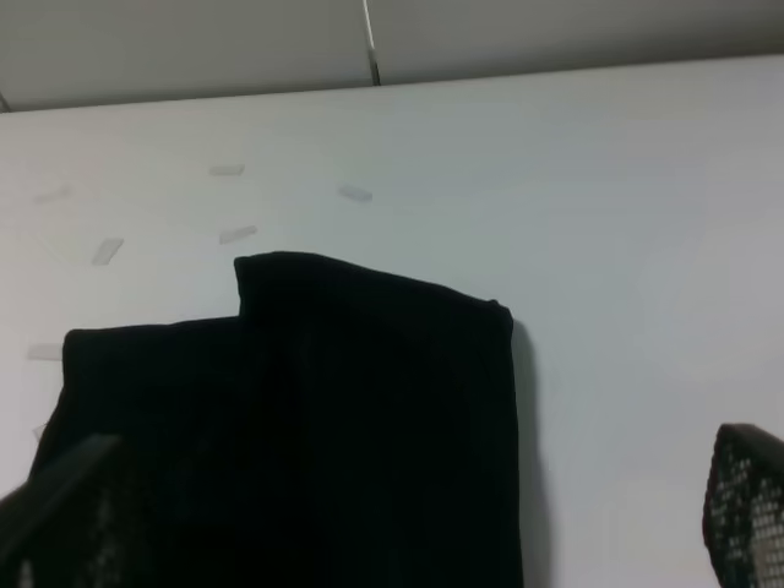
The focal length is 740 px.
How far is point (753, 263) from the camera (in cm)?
53.8
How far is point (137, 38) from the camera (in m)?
0.748
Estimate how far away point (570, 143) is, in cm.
65.7
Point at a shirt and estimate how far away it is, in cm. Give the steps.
Position in the image: (305, 415)
Edge pixels: (52, 420), (516, 420)
Apparent size = 516 - 52 = 464 px
Physical size: about 29.7 cm
Depth = focal length * physical size / apparent size = 740 * 29.7 / 464 = 47.4 cm
